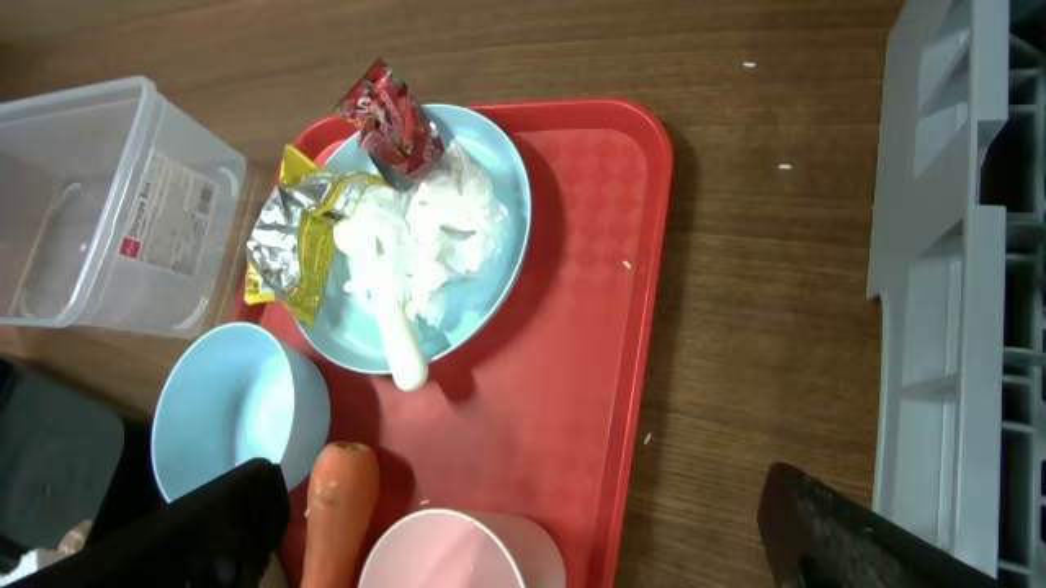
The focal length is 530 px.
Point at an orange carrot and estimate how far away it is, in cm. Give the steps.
Pixel: (344, 482)
Endpoints: (308, 514), (370, 518)
Apparent size = √((370 − 308)² + (518 − 514)²) = 62 px
Actual size ≈ 3.3 cm
Depth = focal length × actual size / apparent size = 530 × 3.3 / 62 = 28.2 cm
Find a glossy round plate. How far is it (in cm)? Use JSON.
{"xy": [344, 335], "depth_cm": 35.5}
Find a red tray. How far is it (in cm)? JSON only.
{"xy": [507, 440], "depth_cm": 29.7}
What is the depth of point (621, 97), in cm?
33.6
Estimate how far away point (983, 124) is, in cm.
16.6
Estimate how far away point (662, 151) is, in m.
0.294
